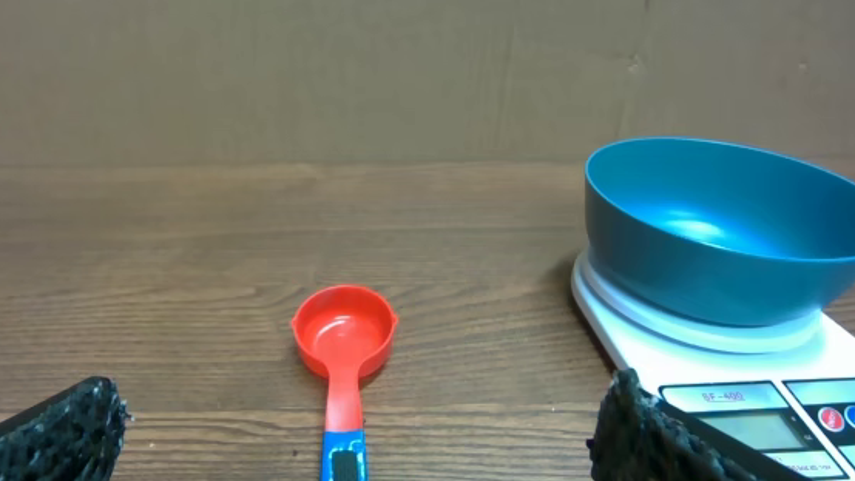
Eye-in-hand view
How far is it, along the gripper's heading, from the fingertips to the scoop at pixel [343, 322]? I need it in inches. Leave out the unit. 8.1
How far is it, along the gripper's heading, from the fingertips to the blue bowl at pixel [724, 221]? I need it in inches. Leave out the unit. 10.9
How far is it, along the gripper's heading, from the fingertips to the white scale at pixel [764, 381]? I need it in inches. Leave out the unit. 5.8
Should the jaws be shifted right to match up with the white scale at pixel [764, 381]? yes
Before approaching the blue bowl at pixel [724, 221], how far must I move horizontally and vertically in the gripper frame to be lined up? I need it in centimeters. right 27.4, then down 9.0
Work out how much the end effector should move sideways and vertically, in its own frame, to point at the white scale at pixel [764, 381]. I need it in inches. right 8.9, then down 5.1
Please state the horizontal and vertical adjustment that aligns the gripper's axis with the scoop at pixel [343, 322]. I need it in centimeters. left 1.6, then down 13.4
